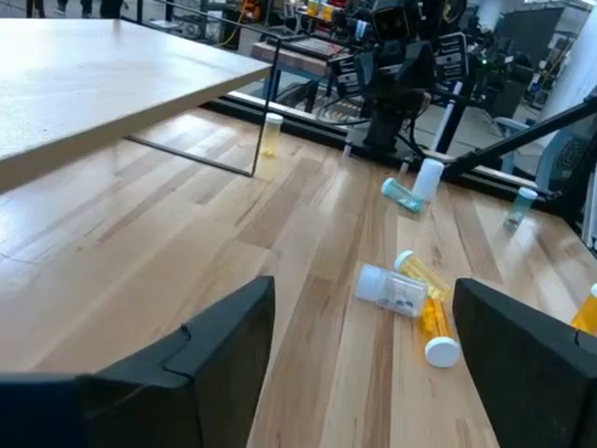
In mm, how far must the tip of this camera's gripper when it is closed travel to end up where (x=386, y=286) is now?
266

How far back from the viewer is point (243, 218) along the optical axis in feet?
1.500

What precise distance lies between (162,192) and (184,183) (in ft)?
0.119

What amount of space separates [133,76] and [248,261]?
0.182m

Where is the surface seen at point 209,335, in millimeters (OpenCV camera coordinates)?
(-16, 20, 73)

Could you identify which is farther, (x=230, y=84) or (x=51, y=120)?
(x=230, y=84)

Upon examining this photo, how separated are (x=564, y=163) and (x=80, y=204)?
756mm

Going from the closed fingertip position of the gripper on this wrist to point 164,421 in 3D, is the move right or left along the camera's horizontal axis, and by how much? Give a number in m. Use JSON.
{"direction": "left", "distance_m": 0.037}

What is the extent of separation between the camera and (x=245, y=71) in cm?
42.0

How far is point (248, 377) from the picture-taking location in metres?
0.083

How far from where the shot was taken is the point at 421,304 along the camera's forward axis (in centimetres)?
36.0

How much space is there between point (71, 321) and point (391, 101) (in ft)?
1.885

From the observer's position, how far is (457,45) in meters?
0.529

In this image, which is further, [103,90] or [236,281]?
[236,281]

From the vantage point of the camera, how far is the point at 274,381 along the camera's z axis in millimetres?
282

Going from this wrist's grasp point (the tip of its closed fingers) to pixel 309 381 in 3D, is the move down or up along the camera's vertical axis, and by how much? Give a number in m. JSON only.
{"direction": "down", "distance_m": 0.093}

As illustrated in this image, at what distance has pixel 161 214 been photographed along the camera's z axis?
0.427 m

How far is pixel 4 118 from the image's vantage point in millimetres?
196

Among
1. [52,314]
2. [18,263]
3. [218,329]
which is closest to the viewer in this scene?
[218,329]

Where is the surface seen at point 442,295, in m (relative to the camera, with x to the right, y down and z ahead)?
(0.144, 0.072, 0.391)

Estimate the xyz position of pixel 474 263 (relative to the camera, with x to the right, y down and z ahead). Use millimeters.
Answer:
(218, 48, 479)

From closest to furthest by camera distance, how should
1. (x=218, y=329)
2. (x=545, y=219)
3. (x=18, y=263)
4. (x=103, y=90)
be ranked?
(x=218, y=329) < (x=103, y=90) < (x=18, y=263) < (x=545, y=219)

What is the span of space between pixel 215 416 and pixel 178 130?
2.046 ft

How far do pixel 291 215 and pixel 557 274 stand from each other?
0.357 meters

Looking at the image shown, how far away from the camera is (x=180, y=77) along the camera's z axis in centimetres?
33.3

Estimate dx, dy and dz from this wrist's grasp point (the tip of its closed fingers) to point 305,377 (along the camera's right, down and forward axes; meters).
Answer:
(-0.015, 0.091, 0.181)

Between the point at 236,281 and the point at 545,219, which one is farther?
the point at 545,219
